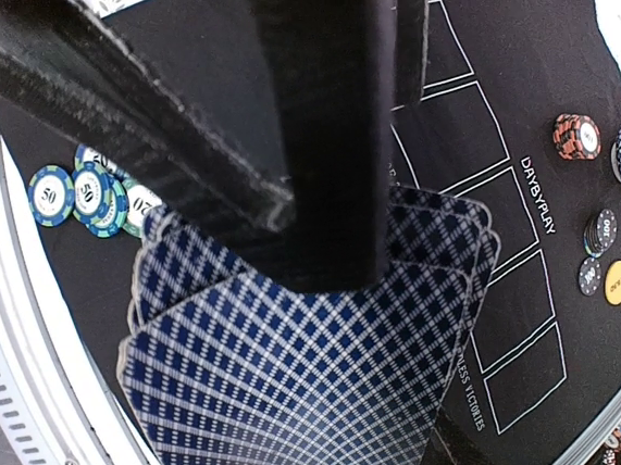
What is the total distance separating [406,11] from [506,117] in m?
0.226

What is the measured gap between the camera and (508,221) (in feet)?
0.895

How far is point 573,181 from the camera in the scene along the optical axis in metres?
0.290

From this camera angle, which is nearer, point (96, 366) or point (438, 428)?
point (438, 428)

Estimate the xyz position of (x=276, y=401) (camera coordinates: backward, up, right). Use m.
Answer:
(-0.065, -0.032, -0.006)

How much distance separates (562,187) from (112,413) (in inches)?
16.33

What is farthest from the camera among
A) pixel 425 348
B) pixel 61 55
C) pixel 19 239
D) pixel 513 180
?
pixel 513 180

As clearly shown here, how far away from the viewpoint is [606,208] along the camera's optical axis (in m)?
0.302

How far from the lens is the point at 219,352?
0.193ft

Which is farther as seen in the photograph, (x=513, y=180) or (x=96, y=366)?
(x=513, y=180)

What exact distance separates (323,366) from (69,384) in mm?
240

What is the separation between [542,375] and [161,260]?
0.360 m

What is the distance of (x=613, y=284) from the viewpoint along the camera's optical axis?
305mm

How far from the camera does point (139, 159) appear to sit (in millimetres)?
41

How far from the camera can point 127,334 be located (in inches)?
8.49

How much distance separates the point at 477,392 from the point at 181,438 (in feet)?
0.936

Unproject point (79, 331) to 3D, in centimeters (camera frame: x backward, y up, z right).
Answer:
(-21.0, -6.7, -15.4)

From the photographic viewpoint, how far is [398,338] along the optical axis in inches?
2.39

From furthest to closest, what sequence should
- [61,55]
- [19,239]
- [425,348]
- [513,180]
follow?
[513,180]
[19,239]
[425,348]
[61,55]

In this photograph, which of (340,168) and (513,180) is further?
(513,180)

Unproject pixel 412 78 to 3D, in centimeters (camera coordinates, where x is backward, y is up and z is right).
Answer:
(-10.9, 4.9, 3.3)

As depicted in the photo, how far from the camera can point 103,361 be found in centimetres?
21.2

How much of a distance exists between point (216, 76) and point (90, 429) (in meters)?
0.264
